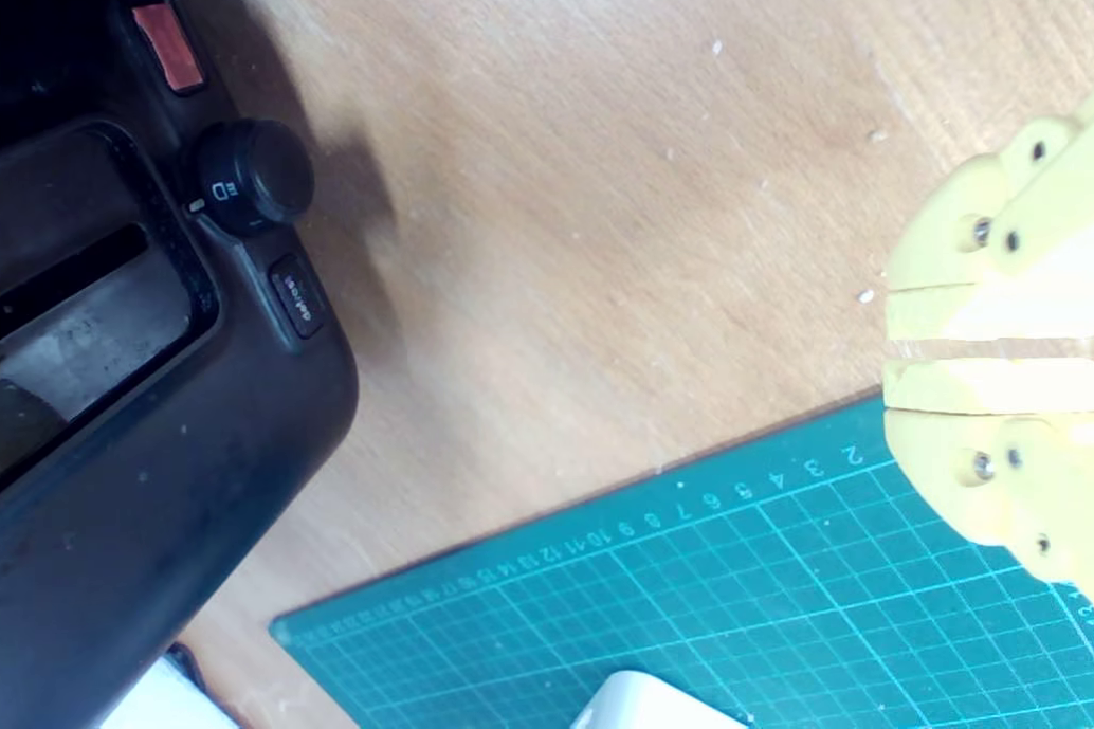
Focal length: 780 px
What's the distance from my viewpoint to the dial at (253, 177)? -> ~262 mm.
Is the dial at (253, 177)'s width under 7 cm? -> Yes.
